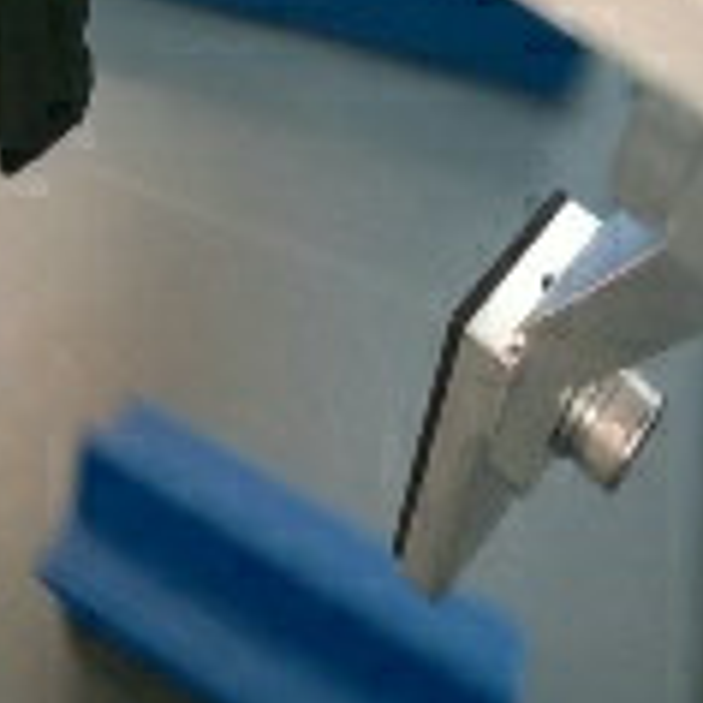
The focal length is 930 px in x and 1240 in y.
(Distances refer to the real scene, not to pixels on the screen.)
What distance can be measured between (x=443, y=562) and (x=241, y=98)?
0.215 m

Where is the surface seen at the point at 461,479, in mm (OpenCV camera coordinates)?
(14, 13, 125)

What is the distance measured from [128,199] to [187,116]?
37mm

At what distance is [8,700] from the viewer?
0.671ft

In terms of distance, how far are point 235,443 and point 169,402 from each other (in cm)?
2.2

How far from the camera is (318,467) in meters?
0.255

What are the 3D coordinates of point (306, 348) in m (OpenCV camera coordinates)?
(-0.014, 0.000, 0.275)

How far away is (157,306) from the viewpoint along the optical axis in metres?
0.272

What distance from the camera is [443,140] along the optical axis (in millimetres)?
331

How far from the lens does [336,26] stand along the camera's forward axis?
0.342 meters

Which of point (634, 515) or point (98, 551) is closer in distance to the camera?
point (98, 551)

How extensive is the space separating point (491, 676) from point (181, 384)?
4.39 inches

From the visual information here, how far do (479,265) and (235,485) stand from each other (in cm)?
12.6

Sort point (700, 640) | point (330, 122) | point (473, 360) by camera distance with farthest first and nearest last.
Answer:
point (330, 122) > point (700, 640) > point (473, 360)

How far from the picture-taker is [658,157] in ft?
0.318

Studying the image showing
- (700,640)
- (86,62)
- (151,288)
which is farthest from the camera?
(151,288)

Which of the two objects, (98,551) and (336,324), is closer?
(98,551)

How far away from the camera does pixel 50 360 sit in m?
0.255

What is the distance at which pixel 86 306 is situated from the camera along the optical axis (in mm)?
266

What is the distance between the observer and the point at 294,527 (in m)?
0.203

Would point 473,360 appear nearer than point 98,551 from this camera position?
Yes

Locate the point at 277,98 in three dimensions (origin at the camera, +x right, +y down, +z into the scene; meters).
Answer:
(-0.026, -0.065, 0.327)

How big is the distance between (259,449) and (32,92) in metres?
0.113
